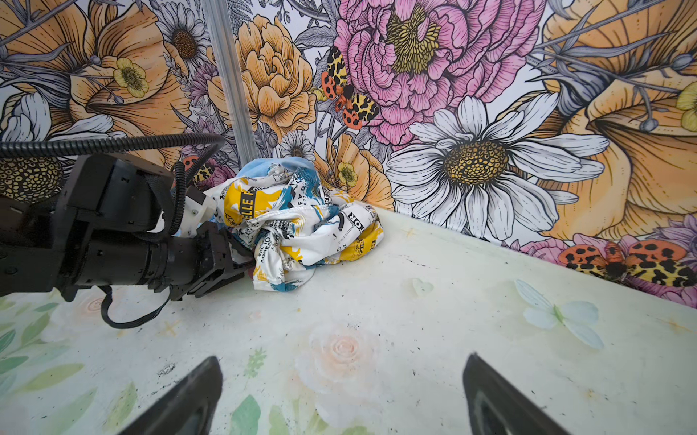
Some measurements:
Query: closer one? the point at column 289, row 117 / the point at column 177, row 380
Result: point at column 177, row 380
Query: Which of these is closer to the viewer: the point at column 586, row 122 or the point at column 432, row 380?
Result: point at column 432, row 380
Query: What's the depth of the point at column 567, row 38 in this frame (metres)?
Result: 0.320
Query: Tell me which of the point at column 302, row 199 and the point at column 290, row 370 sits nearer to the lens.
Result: point at column 290, row 370
